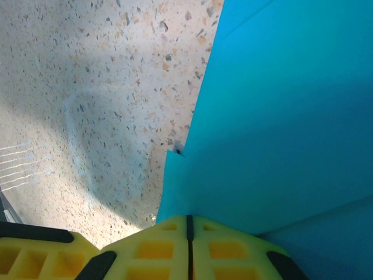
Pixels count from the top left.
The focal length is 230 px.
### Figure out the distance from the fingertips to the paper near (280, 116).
2.3 inches

